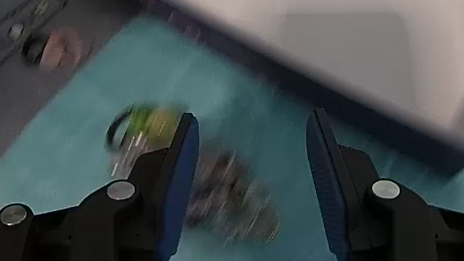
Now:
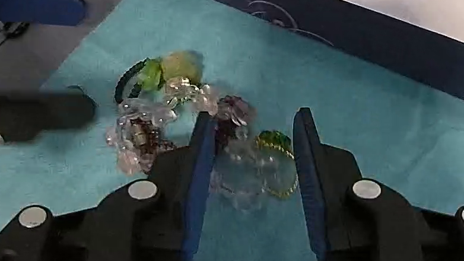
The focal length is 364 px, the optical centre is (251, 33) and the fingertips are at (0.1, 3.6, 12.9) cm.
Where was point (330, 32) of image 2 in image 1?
[309, 94]
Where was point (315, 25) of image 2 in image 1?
[295, 84]
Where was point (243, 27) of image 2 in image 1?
[228, 78]
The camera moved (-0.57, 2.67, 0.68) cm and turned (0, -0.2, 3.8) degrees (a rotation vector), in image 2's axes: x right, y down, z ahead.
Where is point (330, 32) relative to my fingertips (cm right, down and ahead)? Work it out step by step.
Match in image 1: (309, 94)
Lens distortion: small
Without the rotation = (309, 94) rotated by (0, 0.2, -3.8) degrees = (314, 90)
Parallax in y = 90 − 32 = 58 px
Pixels from centre = 90 − 33 = 57 px
Depth = (focal length × move down − pixels from centre × move ahead) / parallax = (364 × 2.67 − 57 × 0.68) / 58 = (971.88 − 38.76) / 58 = 933.12 / 58 = 16.1 cm
Right of the camera = (x − centre x) × depth / focal length = (330 − 251) × 16.1 / 364 = 3.5 cm
Down from the camera = (y − centre y) × depth / focal length = (32 − 33) × 16.1 / 364 = 0.0 cm
From the fingertips = (right, down, depth) − fingertips = (3.5, 0.0, 16.1) − (0.1, 3.6, 12.9) = (3.4, -3.6, 3.2) cm
Between the fingers? no
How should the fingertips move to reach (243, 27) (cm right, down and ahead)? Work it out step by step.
Match in image 1: (228, 78)
Lens distortion: small
Without the rotation = (228, 78) rotated by (0, 0.2, -3.8) degrees = (232, 79)
Parallax in y = 79 − 27 = 52 px
Pixels from centre = 79 − 33 = 46 px
Depth = (focal length × move down − pixels from centre × move ahead) / parallax = (364 × 2.67 − 46 × 0.68) / 52 = (971.88 − 31.28) / 52 = 940.6 / 52 = 18.1 cm
Right of the camera = (x − centre x) × depth / focal length = (243 − 251) × 18.1 / 364 = -0.4 cm
Down from the camera = (y − centre y) × depth / focal length = (27 − 33) × 18.1 / 364 = -0.3 cm
From the fingertips = (right, down, depth) − fingertips = (-0.4, -0.3, 18.1) − (0.1, 3.6, 12.9) = (-0.5, -3.9, 5.2) cm
Between the fingers? no
